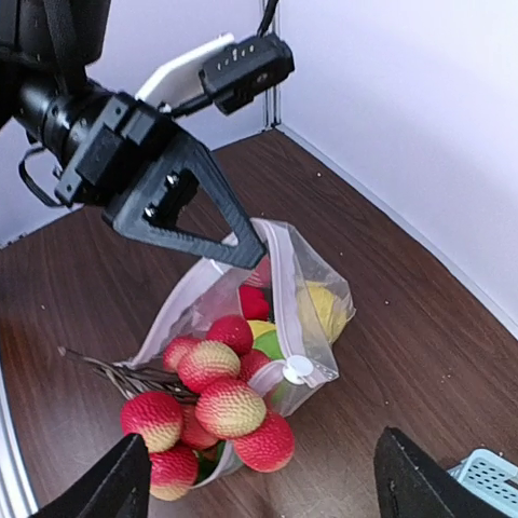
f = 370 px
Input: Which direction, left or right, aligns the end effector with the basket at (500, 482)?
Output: Right.
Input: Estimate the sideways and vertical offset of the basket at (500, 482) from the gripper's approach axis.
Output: Right: 0.273 meters, down: 0.265 meters.
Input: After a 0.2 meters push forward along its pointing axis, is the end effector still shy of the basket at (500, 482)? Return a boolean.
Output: False
